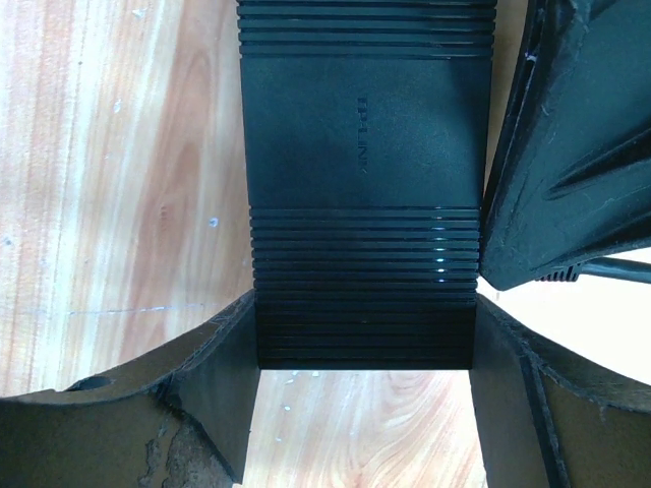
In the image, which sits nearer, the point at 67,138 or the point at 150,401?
the point at 150,401

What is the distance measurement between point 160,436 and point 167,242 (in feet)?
0.303

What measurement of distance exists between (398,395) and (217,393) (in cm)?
9.6

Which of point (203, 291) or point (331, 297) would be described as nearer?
point (331, 297)

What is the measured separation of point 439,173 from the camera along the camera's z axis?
116mm

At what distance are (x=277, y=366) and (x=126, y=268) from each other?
0.063m

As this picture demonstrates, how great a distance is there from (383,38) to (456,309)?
76mm

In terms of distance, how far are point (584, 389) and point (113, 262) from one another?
14.3 centimetres

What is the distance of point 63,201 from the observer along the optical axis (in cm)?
14.8

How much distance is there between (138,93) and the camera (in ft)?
0.461

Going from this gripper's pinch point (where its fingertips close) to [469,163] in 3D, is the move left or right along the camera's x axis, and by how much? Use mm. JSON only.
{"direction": "right", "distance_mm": 24}

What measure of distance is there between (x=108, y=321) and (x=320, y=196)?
9.2 cm

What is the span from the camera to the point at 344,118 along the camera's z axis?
11.6cm

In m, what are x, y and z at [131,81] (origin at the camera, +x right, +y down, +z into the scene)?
(-0.058, -0.049, 0.140)

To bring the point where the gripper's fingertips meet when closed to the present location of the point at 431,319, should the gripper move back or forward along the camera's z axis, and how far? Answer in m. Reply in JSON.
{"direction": "back", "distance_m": 0.024}

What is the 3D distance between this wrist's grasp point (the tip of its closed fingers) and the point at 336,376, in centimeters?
3.8

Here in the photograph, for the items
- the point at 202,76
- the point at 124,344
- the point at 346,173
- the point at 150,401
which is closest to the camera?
the point at 150,401

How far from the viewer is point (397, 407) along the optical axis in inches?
6.77

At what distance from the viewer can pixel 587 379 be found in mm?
73

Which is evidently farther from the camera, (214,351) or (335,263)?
(335,263)

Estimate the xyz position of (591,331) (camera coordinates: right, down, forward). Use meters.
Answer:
(0.107, 0.036, 0.166)

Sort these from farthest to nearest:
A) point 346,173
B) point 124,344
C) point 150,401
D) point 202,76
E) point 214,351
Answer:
1. point 124,344
2. point 202,76
3. point 346,173
4. point 214,351
5. point 150,401

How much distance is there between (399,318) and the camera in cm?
12.5

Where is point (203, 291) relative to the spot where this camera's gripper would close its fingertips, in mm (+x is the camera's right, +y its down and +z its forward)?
(-56, -2, 9)

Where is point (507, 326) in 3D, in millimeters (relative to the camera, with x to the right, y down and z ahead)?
(45, 21, 105)

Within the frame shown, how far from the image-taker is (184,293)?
0.516 ft

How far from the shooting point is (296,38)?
113mm
